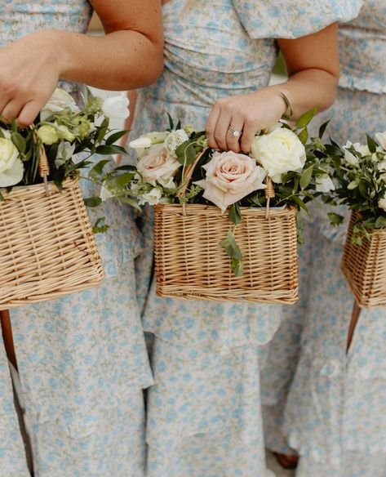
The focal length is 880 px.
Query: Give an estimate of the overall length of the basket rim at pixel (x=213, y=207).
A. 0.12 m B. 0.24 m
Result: B. 0.24 m
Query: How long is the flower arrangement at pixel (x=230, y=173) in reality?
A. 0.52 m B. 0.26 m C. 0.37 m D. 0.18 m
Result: C. 0.37 m
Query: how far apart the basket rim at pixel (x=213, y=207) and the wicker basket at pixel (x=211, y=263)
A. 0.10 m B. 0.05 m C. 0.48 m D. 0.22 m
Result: A. 0.10 m
